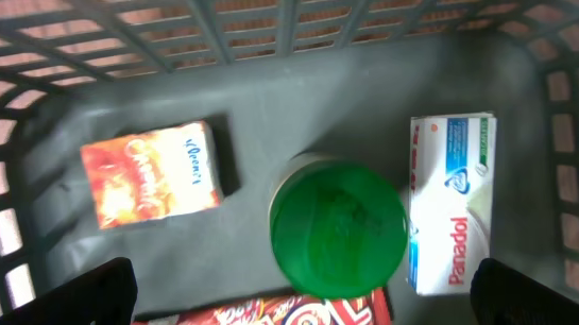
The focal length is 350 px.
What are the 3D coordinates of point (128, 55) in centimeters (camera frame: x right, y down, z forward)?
(-8.2, -5.5, 17.8)

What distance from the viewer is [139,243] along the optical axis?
24.2cm

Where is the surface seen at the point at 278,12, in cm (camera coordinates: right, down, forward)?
(-0.5, -6.7, 15.1)

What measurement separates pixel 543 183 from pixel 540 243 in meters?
0.047

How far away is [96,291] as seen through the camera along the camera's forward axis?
80mm

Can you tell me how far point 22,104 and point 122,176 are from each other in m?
0.072

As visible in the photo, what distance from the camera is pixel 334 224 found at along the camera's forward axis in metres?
0.160

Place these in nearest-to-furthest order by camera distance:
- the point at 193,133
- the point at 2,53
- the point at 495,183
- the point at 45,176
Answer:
1. the point at 2,53
2. the point at 193,133
3. the point at 45,176
4. the point at 495,183

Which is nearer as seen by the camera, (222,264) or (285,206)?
(285,206)

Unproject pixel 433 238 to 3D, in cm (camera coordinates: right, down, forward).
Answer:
(9.8, 5.1, 23.0)

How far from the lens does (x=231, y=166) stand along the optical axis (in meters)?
0.241

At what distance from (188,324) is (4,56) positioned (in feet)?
0.612

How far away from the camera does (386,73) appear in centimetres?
24.1

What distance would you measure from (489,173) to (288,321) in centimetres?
16.9

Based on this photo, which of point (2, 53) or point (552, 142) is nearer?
point (2, 53)

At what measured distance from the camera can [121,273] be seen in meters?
0.091

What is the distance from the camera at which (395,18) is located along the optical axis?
184mm

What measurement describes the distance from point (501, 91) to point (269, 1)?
0.199 meters

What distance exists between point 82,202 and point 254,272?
126mm

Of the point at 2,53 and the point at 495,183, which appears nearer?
the point at 2,53

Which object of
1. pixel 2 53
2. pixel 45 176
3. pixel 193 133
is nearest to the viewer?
pixel 2 53

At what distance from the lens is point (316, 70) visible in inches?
9.25

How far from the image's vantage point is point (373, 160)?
24.6 centimetres
